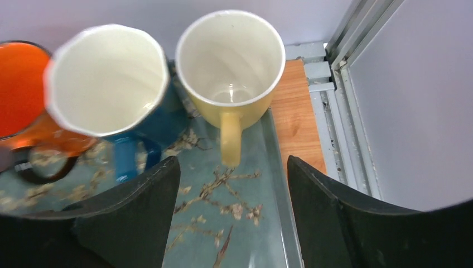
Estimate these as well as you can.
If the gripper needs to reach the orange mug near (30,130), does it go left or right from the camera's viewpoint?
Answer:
left
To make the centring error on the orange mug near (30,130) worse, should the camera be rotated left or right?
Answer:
right
